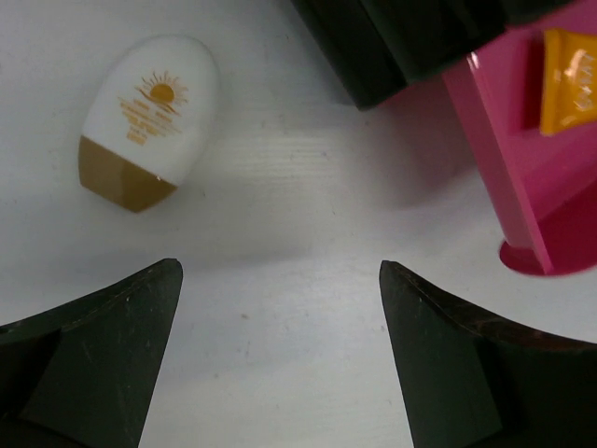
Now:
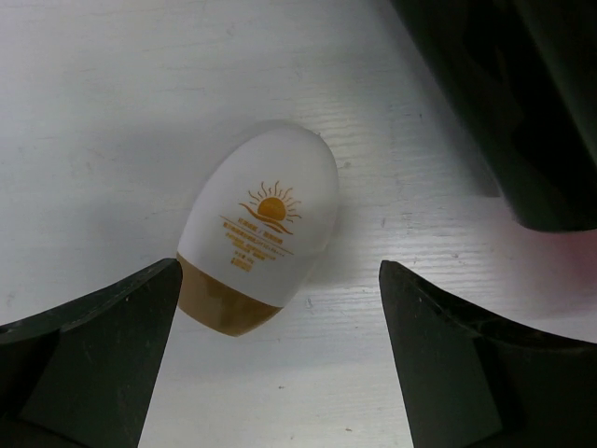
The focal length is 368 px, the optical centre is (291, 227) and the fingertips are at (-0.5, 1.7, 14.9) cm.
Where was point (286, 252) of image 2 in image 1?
[175, 130]
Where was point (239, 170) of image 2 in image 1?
[134, 61]
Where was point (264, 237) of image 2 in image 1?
[156, 116]
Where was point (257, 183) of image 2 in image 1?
[150, 71]
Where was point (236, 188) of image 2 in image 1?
[131, 76]
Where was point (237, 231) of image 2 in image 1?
[132, 110]
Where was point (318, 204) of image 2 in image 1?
[203, 95]
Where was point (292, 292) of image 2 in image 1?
[183, 172]
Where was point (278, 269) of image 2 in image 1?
[168, 145]
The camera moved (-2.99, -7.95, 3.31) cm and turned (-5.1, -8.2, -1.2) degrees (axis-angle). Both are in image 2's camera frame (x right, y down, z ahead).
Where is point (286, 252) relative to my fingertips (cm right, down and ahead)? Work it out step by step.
In image 1: (175, 130)
Lens distortion: small
With the camera's turn undone = (175, 130) rotated by (5.1, 8.2, 1.2) degrees = (231, 96)
Disparity in y = 96 - 252 = -156 px
Pixels from centre = 96 - 227 = -131 px
Depth = (focal length * move down - pixels from centre * move ahead) / disparity = (368 * (-7.95) - (-131) * 3.31) / (-156) = (-2925.6 - (-433.61)) / (-156) = -2491.99 / (-156) = 16.0 cm
Right of the camera = (x - centre x) * depth / focal length = (286 - 291) * 16.0 / 368 = -0.2 cm
Down from the camera = (y - centre y) * depth / focal length = (252 - 227) * 16.0 / 368 = 1.1 cm
From the fingertips = (right, down, depth) - fingertips = (-0.2, 1.1, 16.0) - (-0.5, 1.7, 14.9) = (0.3, -0.6, 1.1) cm
Between the fingers? maybe
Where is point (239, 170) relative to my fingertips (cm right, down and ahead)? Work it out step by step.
In image 1: (134, 61)
Lens distortion: small
With the camera's turn undone = (134, 61) rotated by (5.1, 8.2, 1.2) degrees = (191, 26)
Disparity in y = 26 - 170 = -144 px
Pixels from centre = 26 - 227 = -201 px
Depth = (focal length * move down - pixels from centre * move ahead) / disparity = (368 * (-7.95) - (-201) * 3.31) / (-144) = (-2925.6 - (-665.31)) / (-144) = -2260.29 / (-144) = 15.7 cm
Right of the camera = (x - centre x) * depth / focal length = (239 - 291) * 15.7 / 368 = -2.2 cm
Down from the camera = (y - centre y) * depth / focal length = (170 - 227) * 15.7 / 368 = -2.4 cm
From the fingertips = (right, down, depth) - fingertips = (-2.2, -2.4, 15.7) - (-0.5, 1.7, 14.9) = (-1.7, -4.1, 0.8) cm
Between the fingers? no
